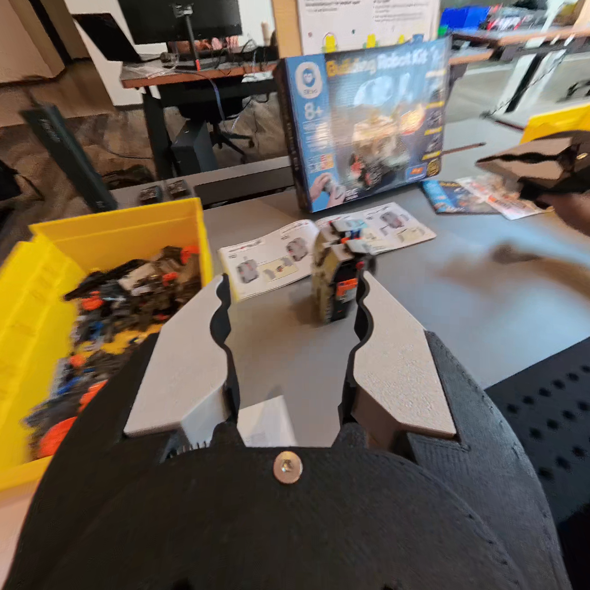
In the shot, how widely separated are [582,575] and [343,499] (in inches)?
11.06

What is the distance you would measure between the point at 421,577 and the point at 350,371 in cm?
4.2

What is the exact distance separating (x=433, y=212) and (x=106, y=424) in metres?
0.570

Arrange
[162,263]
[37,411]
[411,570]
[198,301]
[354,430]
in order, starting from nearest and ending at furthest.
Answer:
[411,570], [354,430], [198,301], [37,411], [162,263]

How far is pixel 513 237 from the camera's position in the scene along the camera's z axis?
1.423 feet

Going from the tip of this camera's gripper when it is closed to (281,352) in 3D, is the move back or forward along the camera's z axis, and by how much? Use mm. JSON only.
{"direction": "forward", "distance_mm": 157}

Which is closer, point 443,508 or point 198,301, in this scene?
point 443,508

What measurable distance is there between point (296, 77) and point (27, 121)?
0.429m

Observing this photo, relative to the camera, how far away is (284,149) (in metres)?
2.458

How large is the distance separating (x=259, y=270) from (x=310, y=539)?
372mm

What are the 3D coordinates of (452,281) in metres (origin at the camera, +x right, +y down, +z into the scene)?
(0.238, -0.020, 0.374)

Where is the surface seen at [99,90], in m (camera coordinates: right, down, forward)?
(-3.023, -3.165, 3.825)

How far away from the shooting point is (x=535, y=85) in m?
3.295

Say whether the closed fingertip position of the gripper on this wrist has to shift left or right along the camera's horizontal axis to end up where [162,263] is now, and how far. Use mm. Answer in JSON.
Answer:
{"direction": "left", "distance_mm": 202}

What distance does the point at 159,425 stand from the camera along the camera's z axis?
6.2 centimetres

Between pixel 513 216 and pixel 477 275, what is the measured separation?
0.660 ft

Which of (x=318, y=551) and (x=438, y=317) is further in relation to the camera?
(x=438, y=317)

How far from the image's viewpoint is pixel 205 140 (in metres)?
1.670

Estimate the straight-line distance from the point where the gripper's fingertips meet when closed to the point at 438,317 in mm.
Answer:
270

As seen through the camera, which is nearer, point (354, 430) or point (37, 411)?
point (354, 430)

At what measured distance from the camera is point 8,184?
179.4 cm

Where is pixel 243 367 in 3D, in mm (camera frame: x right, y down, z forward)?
(-62, 87, 299)

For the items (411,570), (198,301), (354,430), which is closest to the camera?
(411,570)

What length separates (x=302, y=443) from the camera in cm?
24.7

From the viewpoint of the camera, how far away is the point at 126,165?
2317 millimetres

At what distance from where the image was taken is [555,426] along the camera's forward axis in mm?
230

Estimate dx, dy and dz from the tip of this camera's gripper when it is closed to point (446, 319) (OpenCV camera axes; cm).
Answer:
(20.3, 4.8, 17.9)
